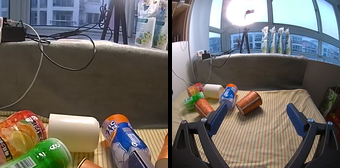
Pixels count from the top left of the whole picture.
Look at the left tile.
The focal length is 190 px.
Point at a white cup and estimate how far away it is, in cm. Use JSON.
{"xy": [74, 130], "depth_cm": 34.0}
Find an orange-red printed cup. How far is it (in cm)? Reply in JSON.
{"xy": [14, 135], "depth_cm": 29.6}
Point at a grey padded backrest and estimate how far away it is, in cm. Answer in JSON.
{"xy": [93, 77], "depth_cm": 47.0}
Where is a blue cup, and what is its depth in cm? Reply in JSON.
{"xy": [123, 141], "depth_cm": 31.1}
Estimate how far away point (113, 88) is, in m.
0.478
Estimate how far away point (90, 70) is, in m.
0.465
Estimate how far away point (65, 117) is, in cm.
35.6
